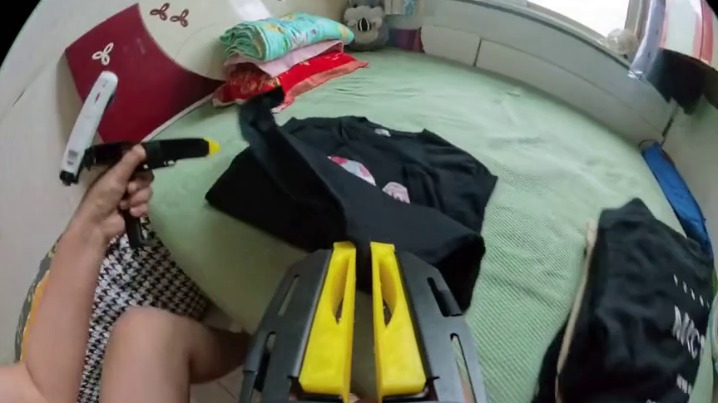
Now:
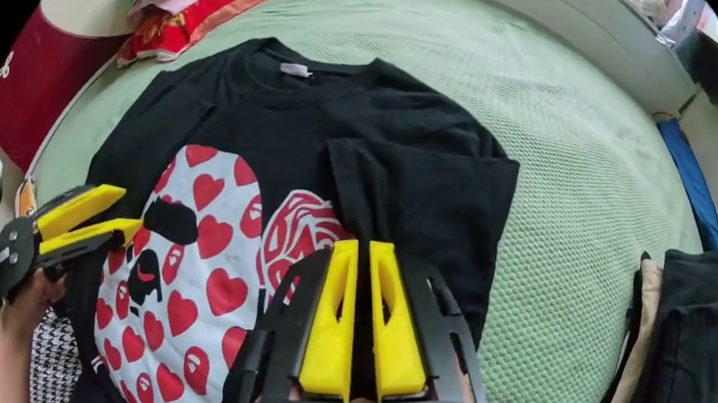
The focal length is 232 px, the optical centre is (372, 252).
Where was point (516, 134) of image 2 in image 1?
[498, 166]
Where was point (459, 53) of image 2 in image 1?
[467, 124]
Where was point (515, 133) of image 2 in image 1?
[498, 166]
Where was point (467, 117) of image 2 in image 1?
[469, 159]
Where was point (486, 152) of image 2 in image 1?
[480, 172]
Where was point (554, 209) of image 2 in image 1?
[521, 200]
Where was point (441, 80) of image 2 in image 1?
[456, 141]
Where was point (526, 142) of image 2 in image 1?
[504, 170]
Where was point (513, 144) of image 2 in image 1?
[496, 171]
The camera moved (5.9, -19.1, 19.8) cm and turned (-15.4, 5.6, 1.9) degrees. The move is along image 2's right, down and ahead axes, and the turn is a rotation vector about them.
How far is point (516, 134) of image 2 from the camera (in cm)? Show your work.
Same point in image 1: (498, 166)
Lens distortion: too large to triangulate
Estimated depth ≈ 26.2 cm
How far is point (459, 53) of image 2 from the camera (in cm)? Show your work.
Same point in image 1: (467, 124)
Lens distortion: too large to triangulate
Estimated depth ≈ 33.3 cm
